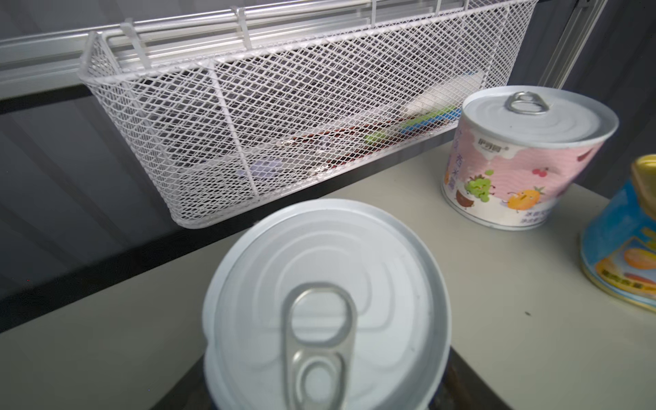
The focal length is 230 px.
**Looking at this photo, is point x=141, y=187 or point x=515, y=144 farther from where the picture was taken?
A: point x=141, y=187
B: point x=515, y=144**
A

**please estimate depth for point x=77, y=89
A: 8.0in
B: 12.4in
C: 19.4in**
A

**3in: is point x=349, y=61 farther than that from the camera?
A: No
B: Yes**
B

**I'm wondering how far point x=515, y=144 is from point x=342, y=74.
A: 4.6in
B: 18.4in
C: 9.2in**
A

